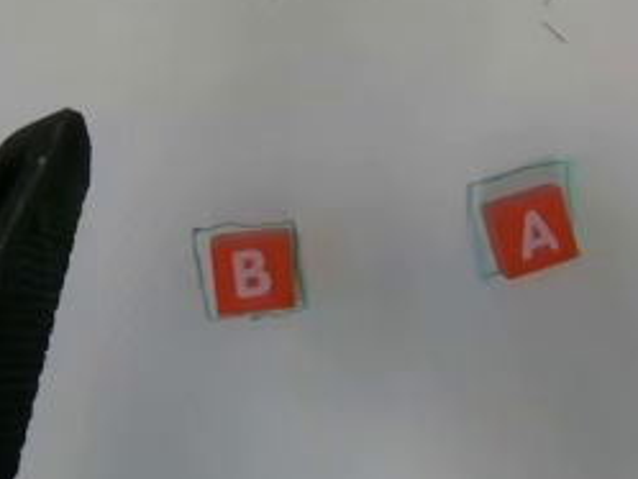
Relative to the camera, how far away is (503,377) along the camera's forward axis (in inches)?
13.52

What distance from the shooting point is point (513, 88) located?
0.325 meters

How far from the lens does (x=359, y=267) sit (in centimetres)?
33.1

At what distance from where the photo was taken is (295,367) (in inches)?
13.18

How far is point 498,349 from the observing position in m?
0.341

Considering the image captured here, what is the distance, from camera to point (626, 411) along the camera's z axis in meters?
0.351

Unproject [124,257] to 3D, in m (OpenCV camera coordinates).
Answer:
(-0.075, 0.006, 0.322)

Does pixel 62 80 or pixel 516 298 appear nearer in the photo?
pixel 62 80

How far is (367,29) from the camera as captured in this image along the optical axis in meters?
0.317

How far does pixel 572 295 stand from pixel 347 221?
9.9cm

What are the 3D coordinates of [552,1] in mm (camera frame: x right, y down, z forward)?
(93, -95, 322)

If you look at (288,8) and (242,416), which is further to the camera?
(242,416)

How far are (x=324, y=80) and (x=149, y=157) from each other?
73 millimetres

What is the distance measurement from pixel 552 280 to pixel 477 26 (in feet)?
0.352

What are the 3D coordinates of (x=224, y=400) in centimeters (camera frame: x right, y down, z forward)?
(-3.7, 6.3, 33.4)

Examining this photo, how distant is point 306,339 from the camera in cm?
33.3

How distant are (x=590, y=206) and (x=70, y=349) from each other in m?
0.215

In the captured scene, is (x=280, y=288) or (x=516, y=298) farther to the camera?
(x=516, y=298)

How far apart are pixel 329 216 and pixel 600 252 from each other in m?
0.113

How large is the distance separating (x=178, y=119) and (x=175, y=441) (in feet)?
0.418

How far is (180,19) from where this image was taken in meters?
0.310
